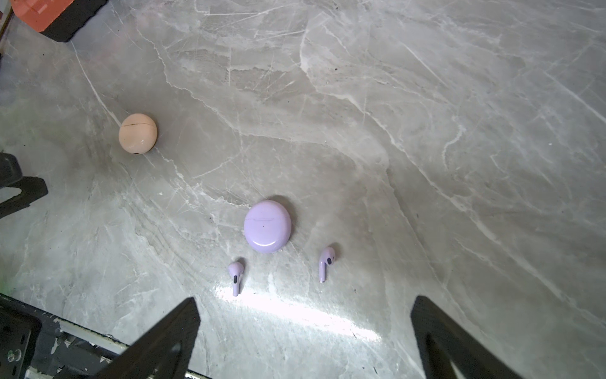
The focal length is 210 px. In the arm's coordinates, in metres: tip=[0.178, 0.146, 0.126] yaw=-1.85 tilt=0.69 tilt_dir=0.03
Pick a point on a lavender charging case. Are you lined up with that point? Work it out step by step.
Lavender charging case: at (268, 225)
Where the gripper would land if lowered vertically: (332, 268)
Offset right in the picture ~ -0.060 m
Offset up in the picture ~ 0.039 m
Picture right, in the arm's axes = (cos(yaw), sin(yaw)) = (cos(-1.85), sin(-1.85)) = (-0.276, -0.961)
Picture up, in the arm's axes = (-sin(yaw), cos(yaw)) = (0.961, -0.276)
Move = offset right * picture right + offset up * picture up = -0.060 * (-0.276, -0.961) + 0.039 * (0.961, -0.276) = (0.054, 0.047) m
New position = tip + move = (0.178, 0.146) + (0.054, 0.047) = (0.232, 0.193) m
Length of the move = sqrt(0.054**2 + 0.047**2) = 0.072 m
Lined up (within 0.02 m)? 0.072 >= 0.02, so no
